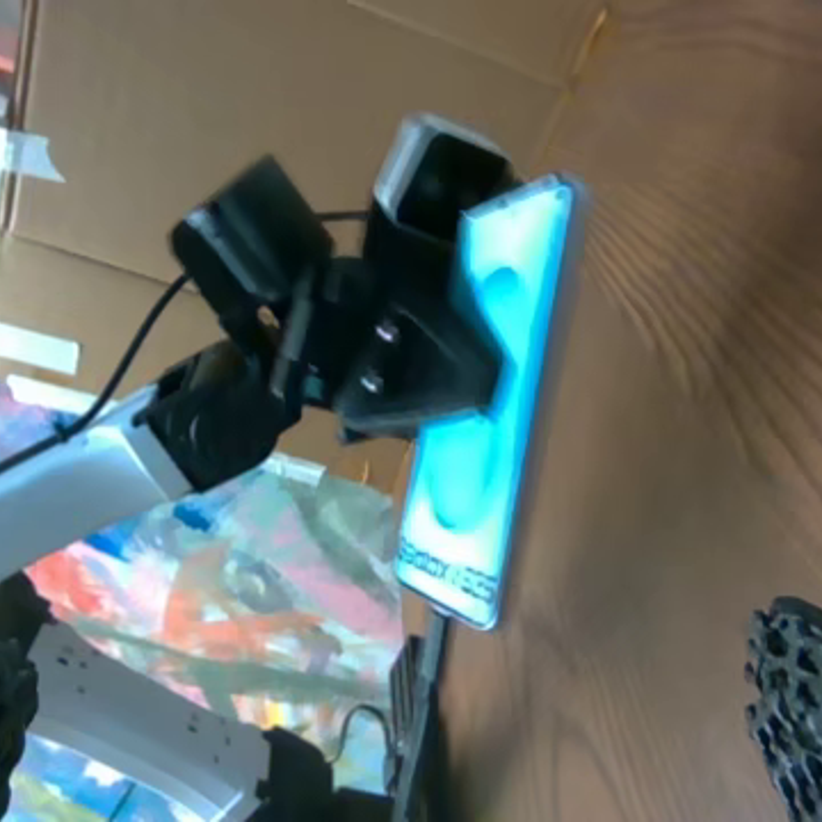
Input: Identify whether the end effector should move up or down in the wrist image to point at the phone at pixel (x=519, y=236). Tell me briefly.
Output: Needs to go up.
Input: find the forward offset of the phone at pixel (x=519, y=236) from the fingertips along the approach axis
Answer in centimeters. A rough figure will do. Tell me briefly.
Output: Around 17 centimetres to go.
Input: sideways move needed to align with the phone at pixel (x=519, y=236) in centimeters? A rough figure will do. Reply in plain English.
Output: Roughly 5 centimetres to the right for the phone at pixel (x=519, y=236).
